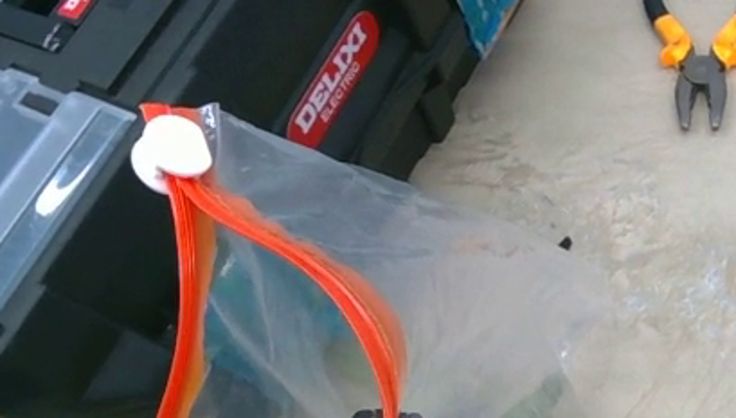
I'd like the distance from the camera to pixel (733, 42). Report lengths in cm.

45.7 centimetres.

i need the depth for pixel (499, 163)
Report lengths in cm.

48.8 centimetres.

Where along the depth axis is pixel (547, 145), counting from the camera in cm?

48.3 centimetres.

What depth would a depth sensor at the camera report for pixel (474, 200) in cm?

48.1 centimetres.

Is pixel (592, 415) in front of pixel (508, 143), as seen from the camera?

Yes.

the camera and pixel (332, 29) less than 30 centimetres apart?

No.

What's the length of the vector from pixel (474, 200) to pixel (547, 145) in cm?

5.8 centimetres.

